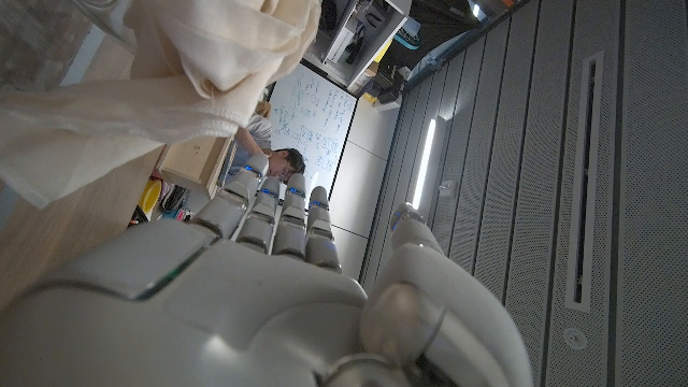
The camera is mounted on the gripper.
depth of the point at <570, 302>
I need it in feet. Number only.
3.4
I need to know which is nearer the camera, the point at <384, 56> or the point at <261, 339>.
point at <261, 339>
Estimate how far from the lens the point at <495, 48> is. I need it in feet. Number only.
6.0
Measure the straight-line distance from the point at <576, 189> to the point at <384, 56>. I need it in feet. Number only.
5.9
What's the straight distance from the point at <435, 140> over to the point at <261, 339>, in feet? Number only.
7.2
